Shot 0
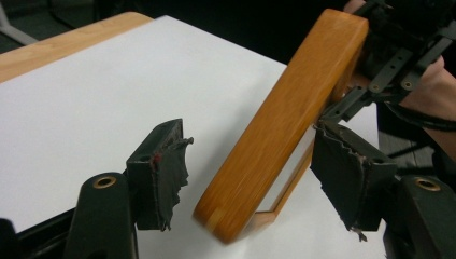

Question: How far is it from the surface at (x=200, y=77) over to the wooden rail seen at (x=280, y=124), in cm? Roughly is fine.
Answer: 33

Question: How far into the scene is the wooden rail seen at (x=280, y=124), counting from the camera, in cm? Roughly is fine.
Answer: 9

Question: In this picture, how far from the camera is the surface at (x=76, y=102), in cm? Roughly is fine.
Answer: 30

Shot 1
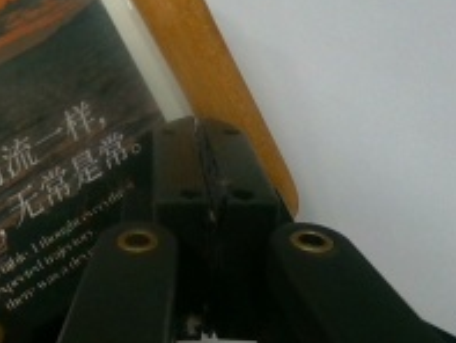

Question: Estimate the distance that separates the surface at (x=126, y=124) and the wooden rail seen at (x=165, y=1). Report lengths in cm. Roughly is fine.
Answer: 3

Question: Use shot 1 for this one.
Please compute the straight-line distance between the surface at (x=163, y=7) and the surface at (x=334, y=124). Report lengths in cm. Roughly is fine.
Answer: 8

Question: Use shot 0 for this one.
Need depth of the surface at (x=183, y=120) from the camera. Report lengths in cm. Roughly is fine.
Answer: 32

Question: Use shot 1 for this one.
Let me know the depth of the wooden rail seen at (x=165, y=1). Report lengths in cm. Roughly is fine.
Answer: 10

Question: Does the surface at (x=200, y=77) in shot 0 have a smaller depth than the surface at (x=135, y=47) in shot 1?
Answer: Nope.

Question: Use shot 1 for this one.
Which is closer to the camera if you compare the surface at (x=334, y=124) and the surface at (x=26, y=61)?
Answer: surface at (x=26, y=61)

